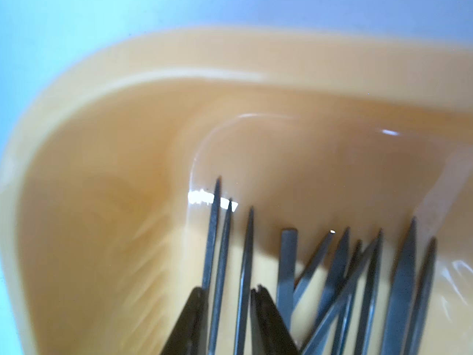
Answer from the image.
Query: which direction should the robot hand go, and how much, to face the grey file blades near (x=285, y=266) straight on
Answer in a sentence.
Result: Depth aside, aligning with the grey file blades near (x=285, y=266) needs a move of 2.6 cm to the right and 0.2 cm up.
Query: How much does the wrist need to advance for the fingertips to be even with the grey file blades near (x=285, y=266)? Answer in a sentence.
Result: Along the gripper's pointing direction, the grey file blades near (x=285, y=266) lies ahead of the fingertips by 1.4 cm.
